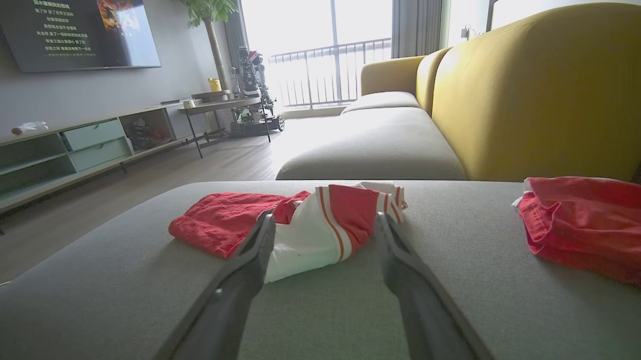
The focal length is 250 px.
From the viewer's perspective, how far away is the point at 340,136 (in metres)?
0.994

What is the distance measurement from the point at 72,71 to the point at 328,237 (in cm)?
274.6

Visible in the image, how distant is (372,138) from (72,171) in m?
2.159

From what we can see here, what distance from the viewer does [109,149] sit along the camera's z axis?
1955 mm

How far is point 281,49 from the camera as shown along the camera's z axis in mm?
3769

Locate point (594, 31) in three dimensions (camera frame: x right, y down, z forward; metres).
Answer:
(0.508, -0.278, 0.428)

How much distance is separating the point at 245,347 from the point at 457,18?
2805mm

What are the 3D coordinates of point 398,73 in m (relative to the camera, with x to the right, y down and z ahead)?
(0.788, -1.091, 2.535)

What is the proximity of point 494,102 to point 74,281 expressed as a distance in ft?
2.753

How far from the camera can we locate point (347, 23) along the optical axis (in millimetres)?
3426

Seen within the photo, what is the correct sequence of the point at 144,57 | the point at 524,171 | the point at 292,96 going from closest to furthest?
1. the point at 524,171
2. the point at 144,57
3. the point at 292,96

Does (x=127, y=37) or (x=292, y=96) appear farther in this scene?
(x=292, y=96)

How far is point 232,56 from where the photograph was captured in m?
3.635

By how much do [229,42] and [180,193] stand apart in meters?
3.778

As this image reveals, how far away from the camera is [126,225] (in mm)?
477

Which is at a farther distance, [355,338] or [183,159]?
[183,159]

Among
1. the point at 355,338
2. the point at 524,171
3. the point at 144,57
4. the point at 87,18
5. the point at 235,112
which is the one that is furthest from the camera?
the point at 235,112

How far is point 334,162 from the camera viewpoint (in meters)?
0.770

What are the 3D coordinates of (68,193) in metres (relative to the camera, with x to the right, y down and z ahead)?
(-2.041, 0.102, 1.937)

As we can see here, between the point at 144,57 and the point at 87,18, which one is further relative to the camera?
the point at 144,57

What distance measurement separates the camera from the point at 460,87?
0.824 m

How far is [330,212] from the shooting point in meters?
0.294

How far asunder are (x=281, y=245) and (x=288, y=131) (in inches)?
111.54
